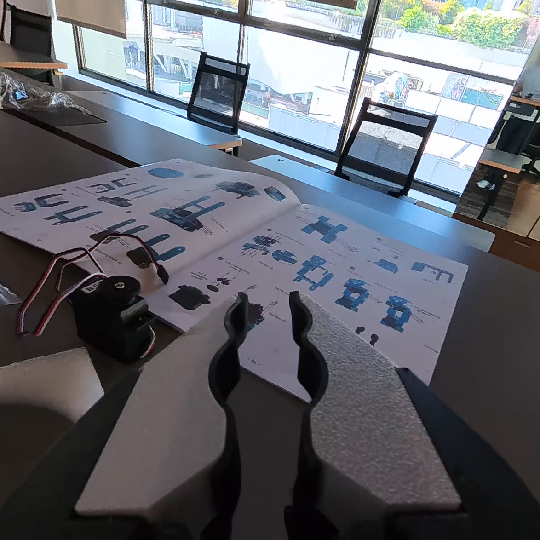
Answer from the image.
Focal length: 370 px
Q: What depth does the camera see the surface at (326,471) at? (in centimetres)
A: 6.4 cm
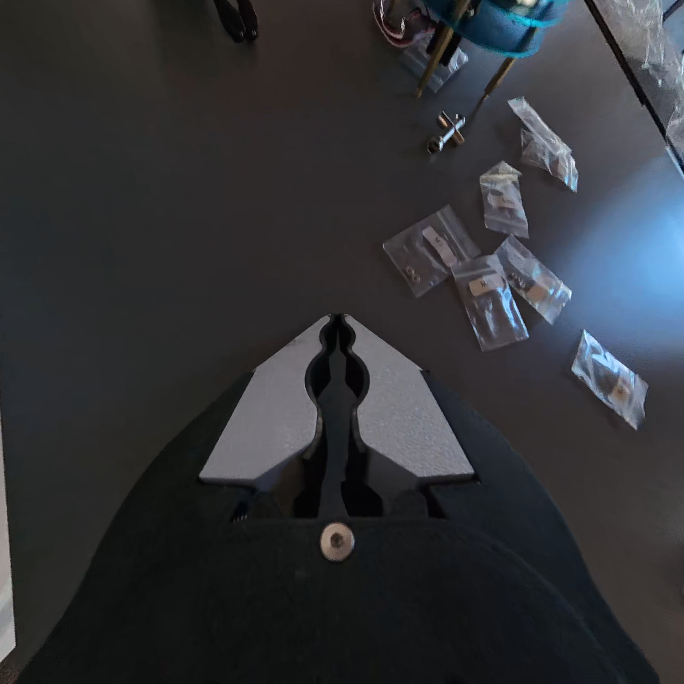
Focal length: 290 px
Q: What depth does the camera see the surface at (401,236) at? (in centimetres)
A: 18.5 cm
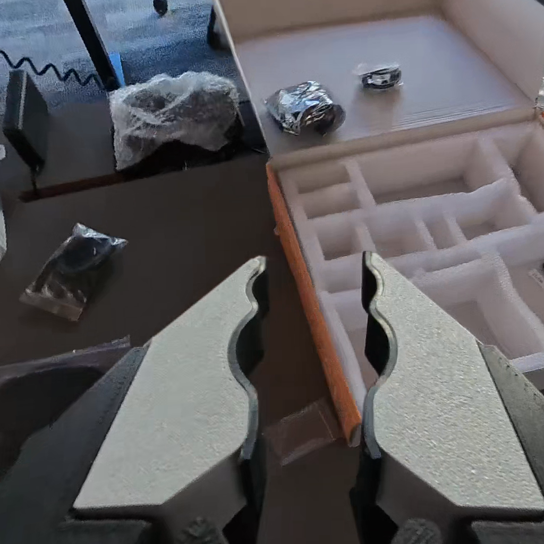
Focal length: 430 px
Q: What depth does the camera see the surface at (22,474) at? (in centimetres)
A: 7.1 cm
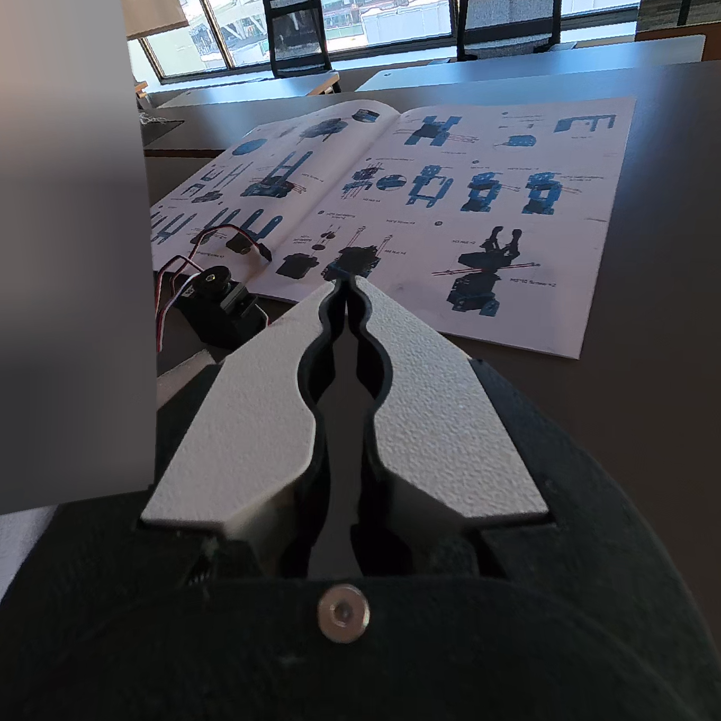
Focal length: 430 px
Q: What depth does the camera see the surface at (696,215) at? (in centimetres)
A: 22.9 cm
